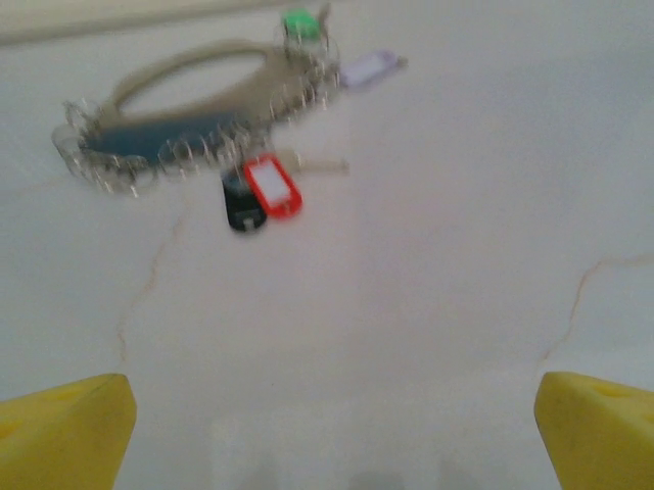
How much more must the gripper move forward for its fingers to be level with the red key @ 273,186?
About 0.150 m along the axis.
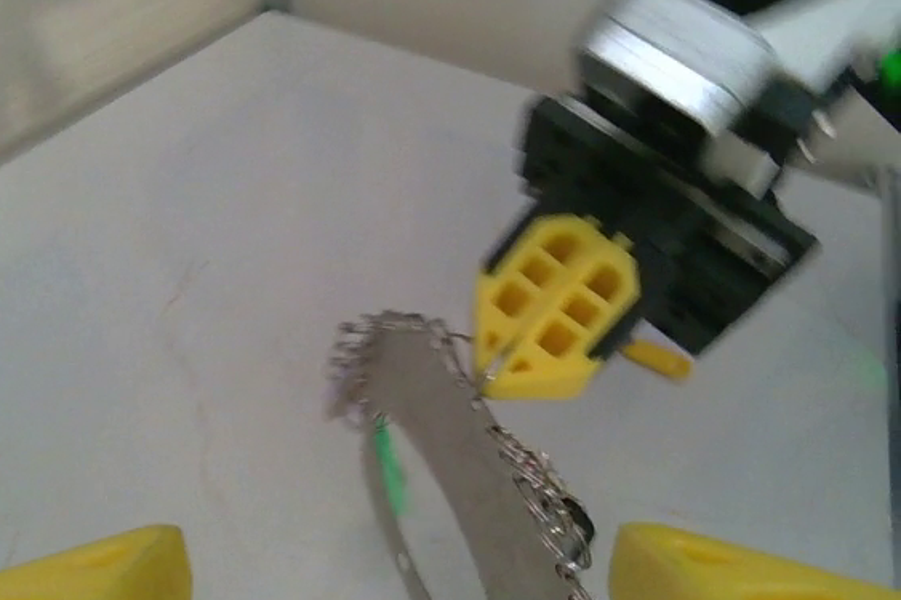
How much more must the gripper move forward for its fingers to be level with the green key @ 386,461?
About 0.228 m along the axis.
